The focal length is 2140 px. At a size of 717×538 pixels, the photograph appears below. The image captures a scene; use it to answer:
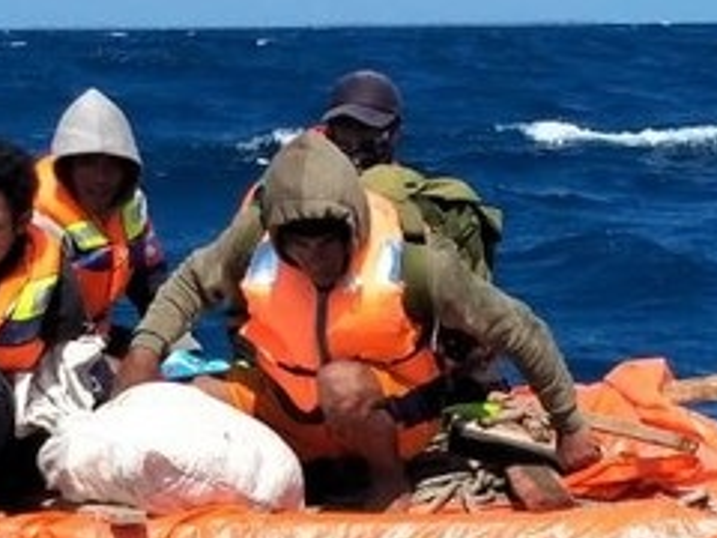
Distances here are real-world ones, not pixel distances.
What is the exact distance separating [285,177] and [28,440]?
48.9 inches

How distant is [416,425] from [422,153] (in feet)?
55.1

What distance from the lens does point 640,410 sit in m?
7.47

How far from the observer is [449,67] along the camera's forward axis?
36967 mm

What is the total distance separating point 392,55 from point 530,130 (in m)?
17.7

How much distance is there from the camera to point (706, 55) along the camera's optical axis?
4431 cm

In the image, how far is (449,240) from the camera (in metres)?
6.70

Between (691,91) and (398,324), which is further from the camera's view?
(691,91)

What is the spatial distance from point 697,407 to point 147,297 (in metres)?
4.17

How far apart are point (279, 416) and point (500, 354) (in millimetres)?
731

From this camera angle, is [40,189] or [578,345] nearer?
[40,189]

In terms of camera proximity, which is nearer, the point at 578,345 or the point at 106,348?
the point at 106,348

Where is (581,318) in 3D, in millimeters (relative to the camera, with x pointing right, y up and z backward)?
(1436, -319, -13801)

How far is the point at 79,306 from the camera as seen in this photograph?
6.41 meters

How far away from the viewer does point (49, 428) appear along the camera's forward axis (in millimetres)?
6424

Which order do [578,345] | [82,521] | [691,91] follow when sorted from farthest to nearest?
1. [691,91]
2. [578,345]
3. [82,521]

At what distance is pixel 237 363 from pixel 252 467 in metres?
0.63

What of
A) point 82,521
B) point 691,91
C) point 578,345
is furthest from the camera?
point 691,91

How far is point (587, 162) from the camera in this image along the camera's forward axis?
2226cm

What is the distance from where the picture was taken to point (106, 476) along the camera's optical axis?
6.09 metres

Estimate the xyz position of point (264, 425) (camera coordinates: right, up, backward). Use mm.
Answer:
(-282, -470, -6388)

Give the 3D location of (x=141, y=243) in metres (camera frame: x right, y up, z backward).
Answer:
(-0.72, 0.08, -7.08)

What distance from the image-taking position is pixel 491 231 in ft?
23.9
